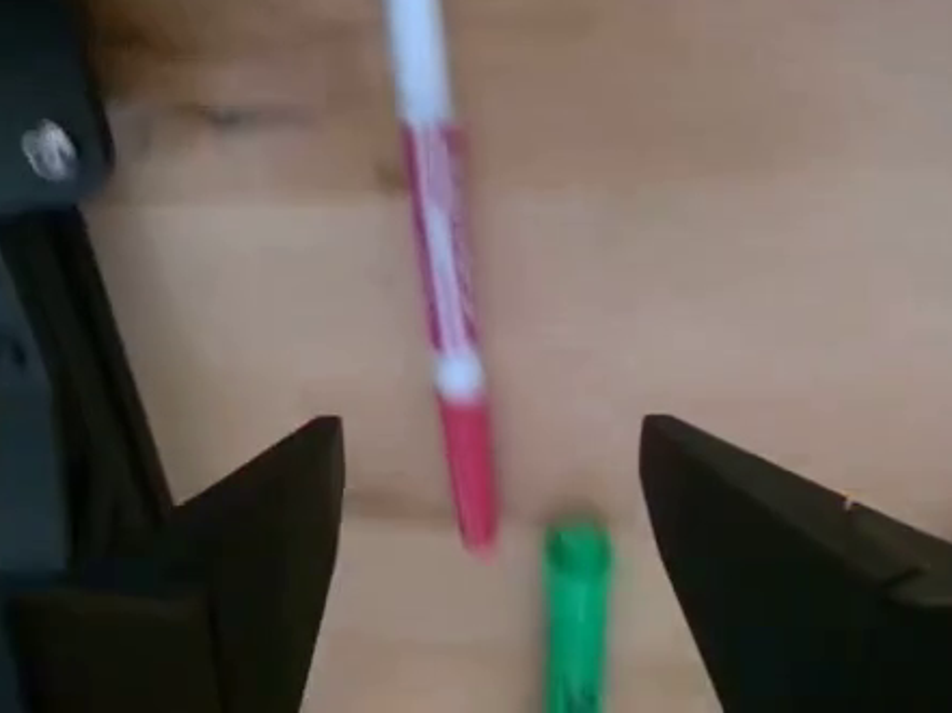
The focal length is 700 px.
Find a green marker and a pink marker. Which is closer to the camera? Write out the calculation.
Green marker: pixel (575, 543), depth: about 18.4 cm
Pink marker: pixel (432, 230), depth: about 14.9 cm
Compare the depths: 14.9 < 18.4
Answer: pink marker
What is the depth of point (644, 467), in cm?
10.7
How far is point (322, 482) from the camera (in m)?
0.090
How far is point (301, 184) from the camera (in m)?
0.152
